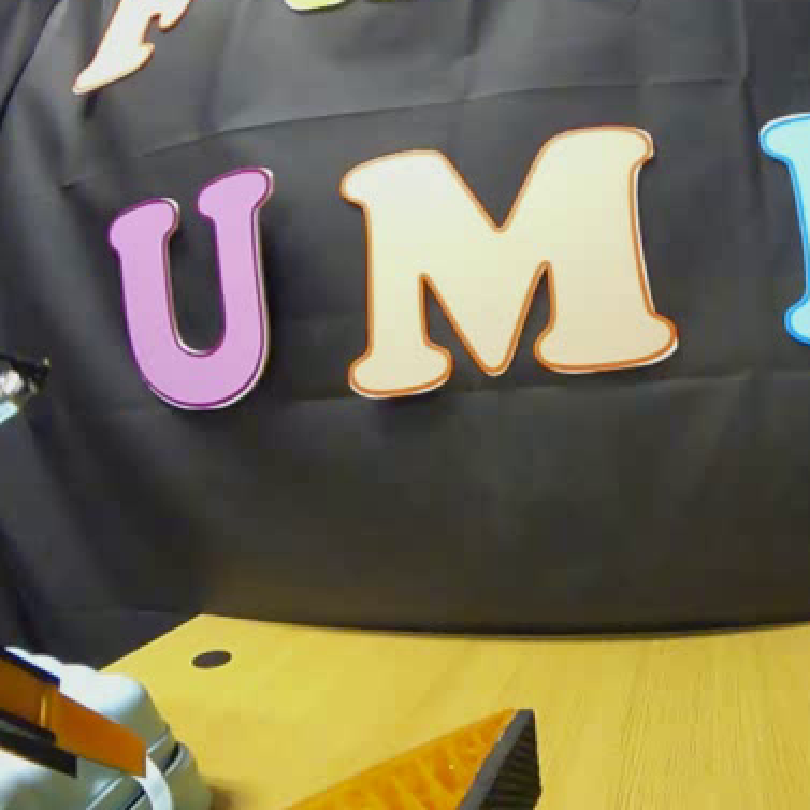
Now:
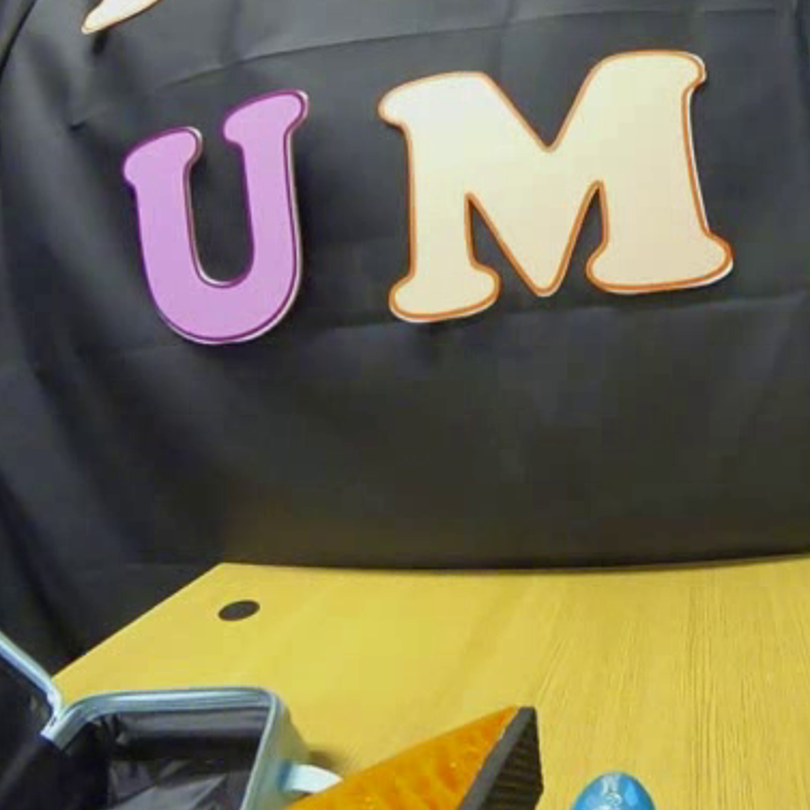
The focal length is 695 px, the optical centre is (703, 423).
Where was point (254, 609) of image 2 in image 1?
[227, 658]
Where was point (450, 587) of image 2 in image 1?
[409, 650]
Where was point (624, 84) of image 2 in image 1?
[572, 163]
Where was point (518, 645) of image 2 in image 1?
[464, 710]
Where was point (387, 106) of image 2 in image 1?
[349, 185]
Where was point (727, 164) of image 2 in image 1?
[673, 241]
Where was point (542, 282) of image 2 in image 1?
[492, 361]
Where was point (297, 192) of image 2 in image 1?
[264, 267]
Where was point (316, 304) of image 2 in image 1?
[283, 376]
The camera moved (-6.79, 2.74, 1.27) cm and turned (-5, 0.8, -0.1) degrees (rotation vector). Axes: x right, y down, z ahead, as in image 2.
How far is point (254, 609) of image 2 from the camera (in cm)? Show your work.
Match in image 1: (227, 658)
Lens distortion: too large to triangulate
Estimated depth ≈ 64.5 cm
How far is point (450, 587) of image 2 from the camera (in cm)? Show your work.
Match in image 1: (409, 650)
Lens distortion: too large to triangulate
Estimated depth ≈ 72.0 cm
